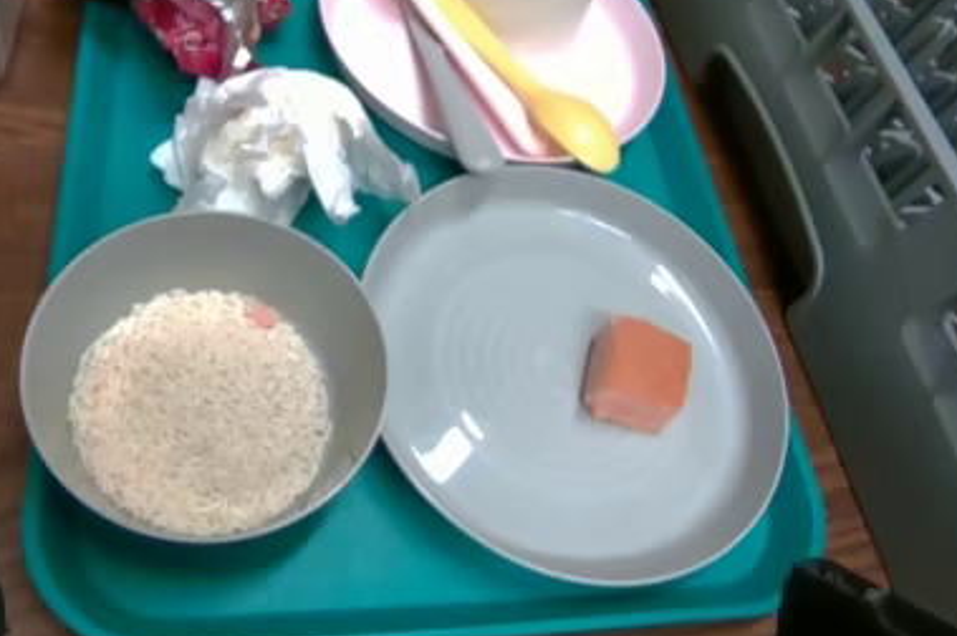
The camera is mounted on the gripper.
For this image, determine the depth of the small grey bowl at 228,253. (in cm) 31 centimetres
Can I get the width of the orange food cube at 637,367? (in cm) 4 centimetres
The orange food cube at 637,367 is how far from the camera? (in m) 0.33 metres
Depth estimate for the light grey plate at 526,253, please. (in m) 0.37 metres
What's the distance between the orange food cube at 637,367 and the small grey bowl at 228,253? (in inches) 7 inches
